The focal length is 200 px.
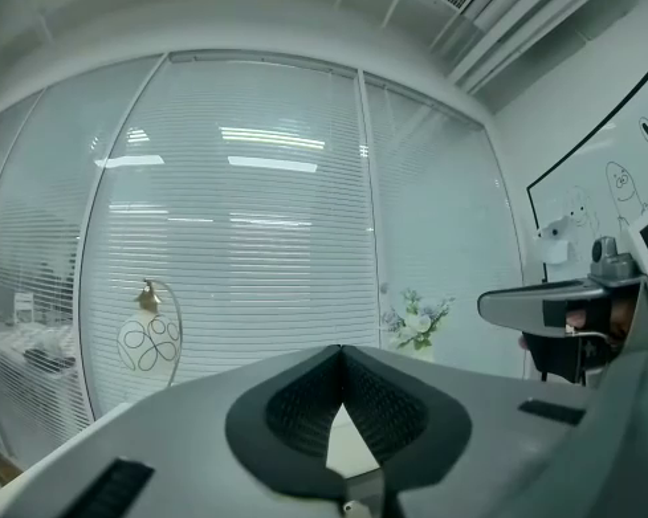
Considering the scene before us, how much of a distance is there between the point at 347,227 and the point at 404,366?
0.673 m

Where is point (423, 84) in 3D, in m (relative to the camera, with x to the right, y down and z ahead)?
(0.687, -1.249, 1.026)

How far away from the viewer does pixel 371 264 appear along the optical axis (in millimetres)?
725

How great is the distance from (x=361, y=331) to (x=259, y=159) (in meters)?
0.728

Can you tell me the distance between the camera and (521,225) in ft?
3.326

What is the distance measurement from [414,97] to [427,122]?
0.761ft

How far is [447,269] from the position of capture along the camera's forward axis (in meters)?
0.809

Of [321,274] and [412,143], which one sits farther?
[412,143]

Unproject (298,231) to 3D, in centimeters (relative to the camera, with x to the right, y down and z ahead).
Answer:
(-8.7, -9.5, 68.0)

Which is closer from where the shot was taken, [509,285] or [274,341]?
[274,341]

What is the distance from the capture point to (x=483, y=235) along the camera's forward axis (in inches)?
35.91

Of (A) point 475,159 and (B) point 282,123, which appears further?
(A) point 475,159

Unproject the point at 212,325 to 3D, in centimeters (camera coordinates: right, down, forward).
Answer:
(-34.6, 20.7, 57.4)

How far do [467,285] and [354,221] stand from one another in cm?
64.3

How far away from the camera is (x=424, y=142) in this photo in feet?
2.999

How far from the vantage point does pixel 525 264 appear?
966 millimetres

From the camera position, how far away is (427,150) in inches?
35.65

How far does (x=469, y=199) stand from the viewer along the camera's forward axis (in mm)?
930

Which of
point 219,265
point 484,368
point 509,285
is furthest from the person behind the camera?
point 509,285

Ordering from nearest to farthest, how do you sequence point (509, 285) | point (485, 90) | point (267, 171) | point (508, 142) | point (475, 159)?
point (267, 171) → point (509, 285) → point (475, 159) → point (508, 142) → point (485, 90)

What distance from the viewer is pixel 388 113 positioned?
0.886m

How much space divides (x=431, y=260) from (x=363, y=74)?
1.139 m

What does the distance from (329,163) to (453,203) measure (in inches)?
26.56
